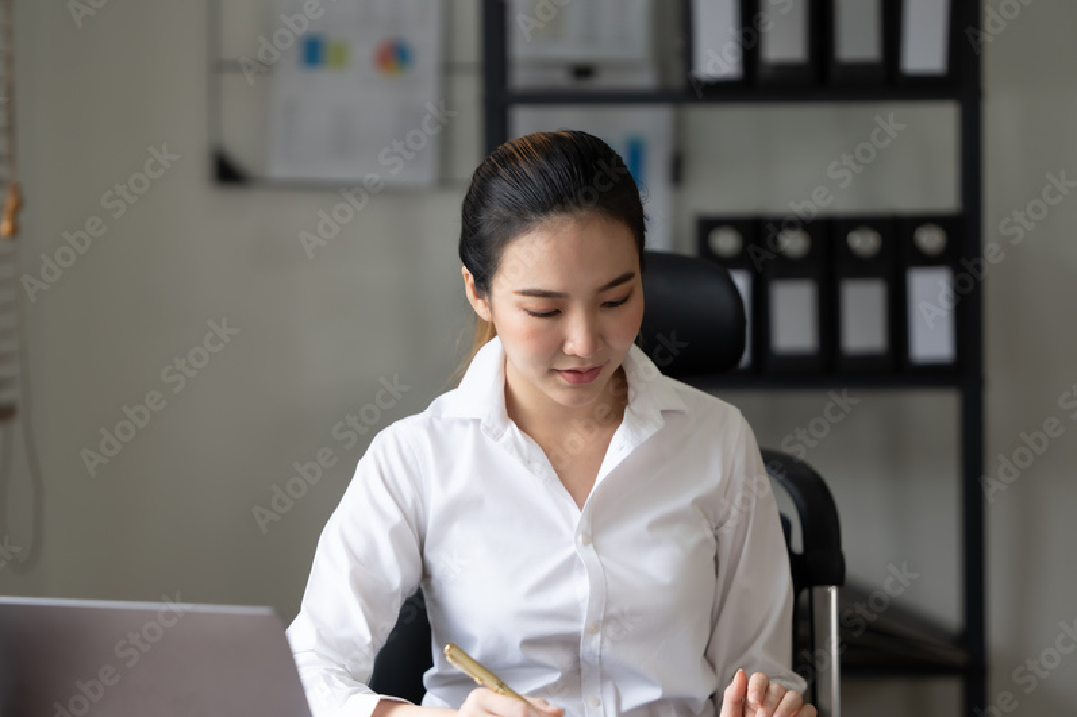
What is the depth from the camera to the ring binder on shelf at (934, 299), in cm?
459.8
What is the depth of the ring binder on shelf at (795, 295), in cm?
462.3
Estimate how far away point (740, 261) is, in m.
4.63
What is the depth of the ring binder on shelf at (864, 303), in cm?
461.3
